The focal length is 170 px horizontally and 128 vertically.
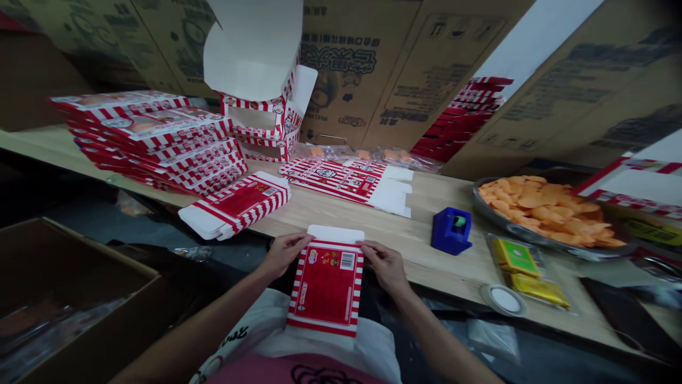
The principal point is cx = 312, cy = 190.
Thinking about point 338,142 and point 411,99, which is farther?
point 338,142

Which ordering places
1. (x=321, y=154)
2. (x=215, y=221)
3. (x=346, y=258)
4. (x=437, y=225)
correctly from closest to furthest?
(x=346, y=258) → (x=215, y=221) → (x=437, y=225) → (x=321, y=154)

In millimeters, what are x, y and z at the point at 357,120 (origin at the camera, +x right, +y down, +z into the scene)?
(187, -384, 696)

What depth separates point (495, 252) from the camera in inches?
16.96

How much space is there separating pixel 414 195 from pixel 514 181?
0.296 m

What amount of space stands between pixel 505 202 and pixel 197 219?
2.815 ft

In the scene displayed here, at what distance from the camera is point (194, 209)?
16.36 inches

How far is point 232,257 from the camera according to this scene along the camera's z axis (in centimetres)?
103.7

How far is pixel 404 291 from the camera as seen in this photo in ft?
0.940

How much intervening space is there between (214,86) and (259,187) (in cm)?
49.1

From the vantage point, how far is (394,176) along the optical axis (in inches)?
26.49

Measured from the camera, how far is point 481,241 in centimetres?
46.9

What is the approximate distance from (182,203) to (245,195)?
22.0cm

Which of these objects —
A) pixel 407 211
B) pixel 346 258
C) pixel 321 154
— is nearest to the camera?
pixel 346 258

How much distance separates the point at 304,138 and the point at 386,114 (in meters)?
0.392

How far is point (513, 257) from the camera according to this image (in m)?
0.401

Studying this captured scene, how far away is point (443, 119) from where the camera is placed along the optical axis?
2.326 ft

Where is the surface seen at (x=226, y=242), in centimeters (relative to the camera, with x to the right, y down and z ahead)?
(-55.8, 44.6, 108.8)

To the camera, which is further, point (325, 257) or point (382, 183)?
point (382, 183)

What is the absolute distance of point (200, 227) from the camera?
0.386 meters

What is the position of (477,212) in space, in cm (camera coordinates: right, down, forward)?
(54.4, 9.7, 55.4)

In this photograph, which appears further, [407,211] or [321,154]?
[321,154]

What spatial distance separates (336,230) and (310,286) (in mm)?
149
